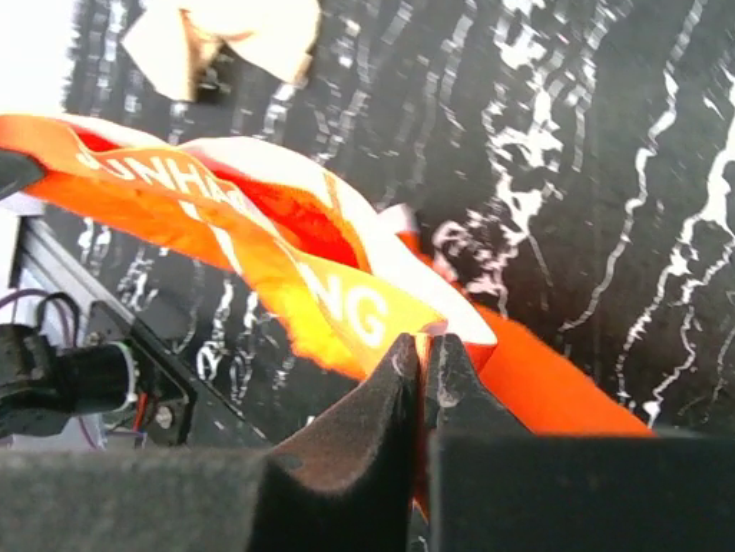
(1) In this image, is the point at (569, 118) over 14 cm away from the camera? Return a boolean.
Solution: True
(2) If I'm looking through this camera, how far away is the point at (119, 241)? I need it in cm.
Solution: 65.3 cm.
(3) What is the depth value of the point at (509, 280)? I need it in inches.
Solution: 13.2 in.
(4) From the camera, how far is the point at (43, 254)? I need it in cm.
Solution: 78.5 cm.
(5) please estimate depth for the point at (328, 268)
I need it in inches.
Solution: 7.5 in.
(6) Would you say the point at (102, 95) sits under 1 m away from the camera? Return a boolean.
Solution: True
